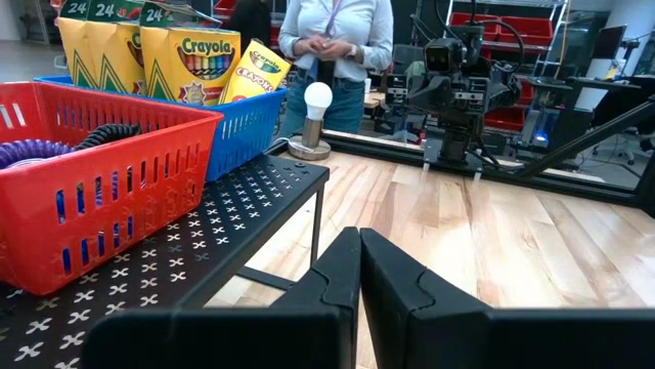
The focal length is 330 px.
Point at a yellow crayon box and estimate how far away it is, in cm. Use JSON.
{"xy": [191, 55], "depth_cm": 23.1}
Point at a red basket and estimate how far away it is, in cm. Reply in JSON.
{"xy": [133, 178], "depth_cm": 13.9}
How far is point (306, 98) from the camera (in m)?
0.691
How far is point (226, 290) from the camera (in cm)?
33.1
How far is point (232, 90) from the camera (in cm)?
26.2
